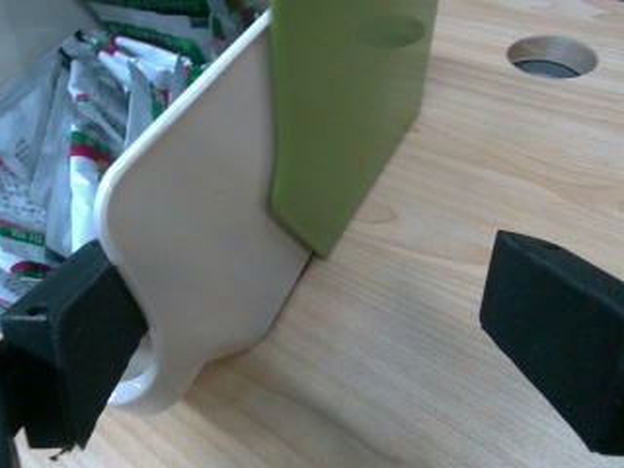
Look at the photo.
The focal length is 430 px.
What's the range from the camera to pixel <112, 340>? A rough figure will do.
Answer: Approximately 7 centimetres.
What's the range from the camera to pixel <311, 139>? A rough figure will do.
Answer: Approximately 14 centimetres.
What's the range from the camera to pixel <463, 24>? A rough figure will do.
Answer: Approximately 31 centimetres.
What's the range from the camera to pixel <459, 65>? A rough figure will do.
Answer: Approximately 28 centimetres.
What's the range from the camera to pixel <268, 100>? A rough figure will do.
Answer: Approximately 10 centimetres.
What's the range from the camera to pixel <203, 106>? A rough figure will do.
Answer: Approximately 8 centimetres.
